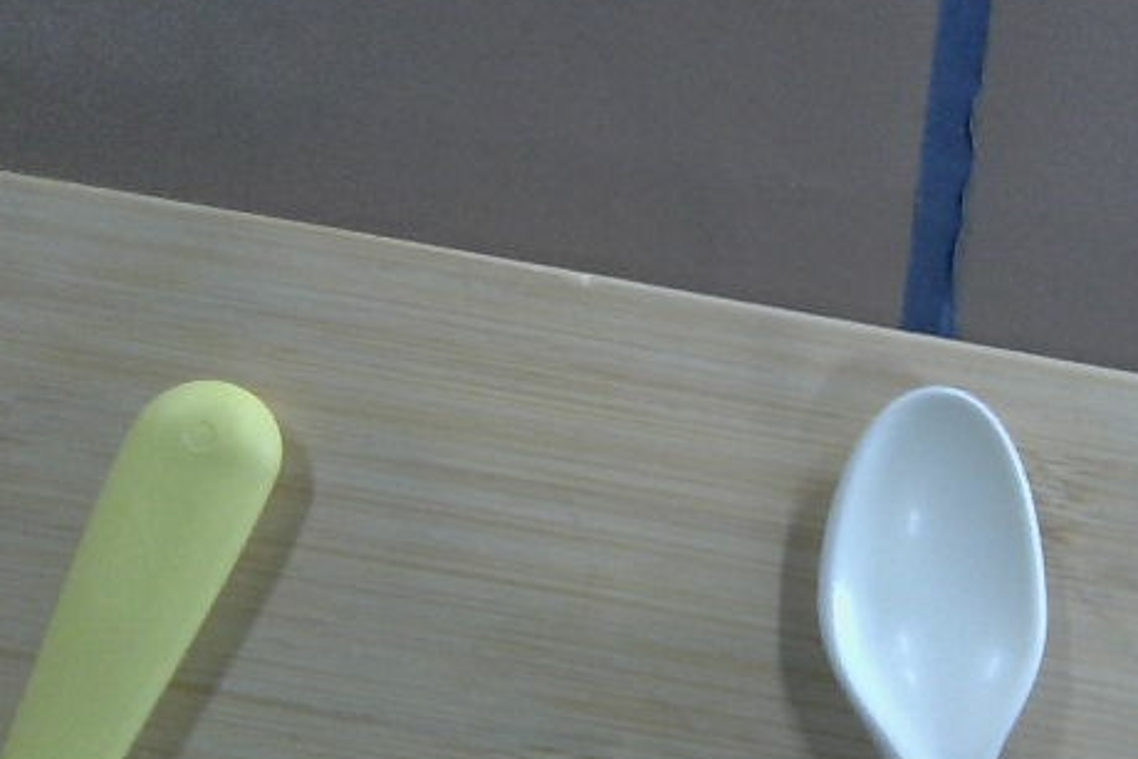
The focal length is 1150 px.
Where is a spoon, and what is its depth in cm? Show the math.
Position in the image: (933, 572)
Edges: (837, 671), (1037, 671)
Apparent span = 1037 - 837 = 200 px
Real span: about 3.0 cm
Distance from the camera = focal length * real span / apparent span = 1150 * 3.0 / 200 = 17.2 cm
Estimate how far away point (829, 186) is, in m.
0.21
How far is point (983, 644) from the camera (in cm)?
16.9
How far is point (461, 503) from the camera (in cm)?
17.9
